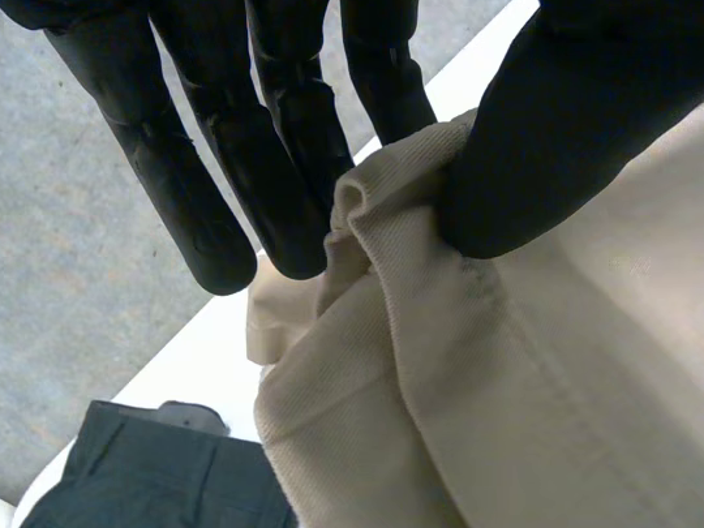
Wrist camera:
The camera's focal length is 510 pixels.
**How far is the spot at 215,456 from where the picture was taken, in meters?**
It's about 0.330m away.

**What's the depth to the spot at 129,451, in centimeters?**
Somewhere near 38.9cm.

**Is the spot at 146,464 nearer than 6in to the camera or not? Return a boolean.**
false

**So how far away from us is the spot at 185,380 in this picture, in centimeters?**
57.4cm from the camera.

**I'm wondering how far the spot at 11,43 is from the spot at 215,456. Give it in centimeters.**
roughly 54.7cm

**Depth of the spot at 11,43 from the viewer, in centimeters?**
59.2cm from the camera.

